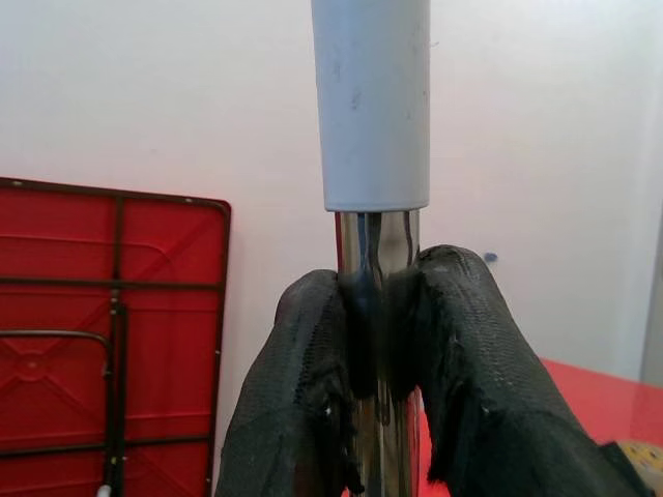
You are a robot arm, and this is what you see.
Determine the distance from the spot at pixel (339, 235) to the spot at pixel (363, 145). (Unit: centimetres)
approximately 1.8 cm

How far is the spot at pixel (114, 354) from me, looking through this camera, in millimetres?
approximately 958 mm

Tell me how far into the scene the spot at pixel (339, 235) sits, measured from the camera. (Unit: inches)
approximately 3.3 in

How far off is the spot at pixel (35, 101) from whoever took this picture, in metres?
approximately 0.897 m

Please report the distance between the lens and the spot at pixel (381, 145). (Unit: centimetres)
approximately 7.6 cm

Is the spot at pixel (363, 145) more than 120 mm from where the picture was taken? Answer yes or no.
no

